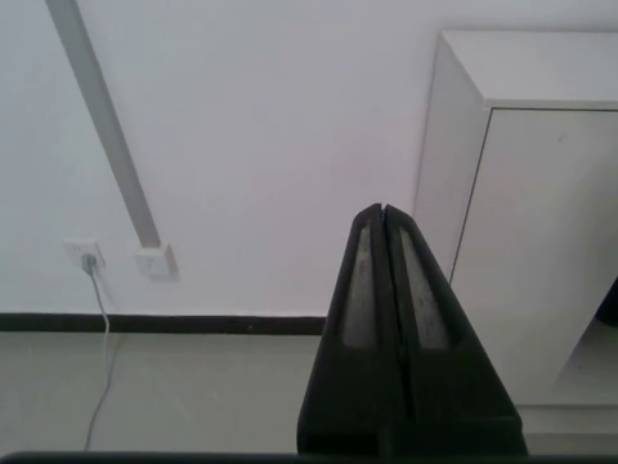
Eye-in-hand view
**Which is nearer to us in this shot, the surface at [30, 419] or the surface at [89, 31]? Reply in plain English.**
Closer: the surface at [89, 31]

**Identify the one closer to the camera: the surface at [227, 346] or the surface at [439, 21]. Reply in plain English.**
The nearer one is the surface at [439, 21].

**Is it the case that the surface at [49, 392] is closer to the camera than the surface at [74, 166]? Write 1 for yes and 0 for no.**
0

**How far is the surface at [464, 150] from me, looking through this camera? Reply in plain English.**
50.5 centimeters.

